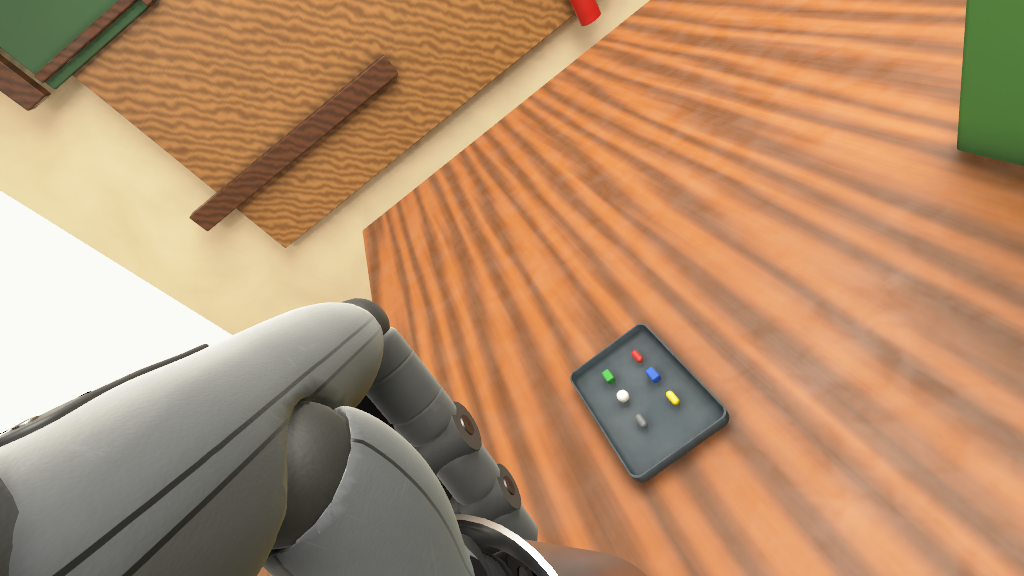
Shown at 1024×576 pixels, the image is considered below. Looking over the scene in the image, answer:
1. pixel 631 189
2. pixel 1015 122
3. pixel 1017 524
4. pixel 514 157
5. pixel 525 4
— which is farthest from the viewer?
pixel 525 4

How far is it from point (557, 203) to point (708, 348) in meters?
0.422

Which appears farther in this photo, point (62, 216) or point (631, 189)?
point (62, 216)

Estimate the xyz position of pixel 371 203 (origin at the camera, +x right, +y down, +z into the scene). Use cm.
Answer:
(-71.6, -43.1, 233.9)

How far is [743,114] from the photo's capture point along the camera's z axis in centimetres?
70.7

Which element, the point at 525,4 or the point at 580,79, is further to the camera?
the point at 525,4

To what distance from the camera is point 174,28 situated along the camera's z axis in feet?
5.561

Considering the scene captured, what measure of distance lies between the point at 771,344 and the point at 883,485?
14.7 cm

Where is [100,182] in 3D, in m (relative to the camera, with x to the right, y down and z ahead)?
(-1.731, -0.444, 1.929)

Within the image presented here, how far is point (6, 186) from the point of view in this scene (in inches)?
72.30

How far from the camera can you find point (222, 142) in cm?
192.7

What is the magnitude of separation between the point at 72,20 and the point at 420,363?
7.487 ft

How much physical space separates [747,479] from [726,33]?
84.8 cm

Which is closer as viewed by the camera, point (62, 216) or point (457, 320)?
point (457, 320)

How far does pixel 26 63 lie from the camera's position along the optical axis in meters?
1.603

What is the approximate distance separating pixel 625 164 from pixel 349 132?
164.7 centimetres

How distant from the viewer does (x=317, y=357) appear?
0.303ft

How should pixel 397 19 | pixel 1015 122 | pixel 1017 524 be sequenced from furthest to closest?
1. pixel 397 19
2. pixel 1015 122
3. pixel 1017 524

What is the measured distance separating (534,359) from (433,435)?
1.597 feet

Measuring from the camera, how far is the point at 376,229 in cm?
122.3

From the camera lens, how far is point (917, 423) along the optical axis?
14.08 inches

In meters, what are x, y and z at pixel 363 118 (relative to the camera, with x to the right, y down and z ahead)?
(-0.665, -0.758, 2.052)

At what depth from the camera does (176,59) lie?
1742mm
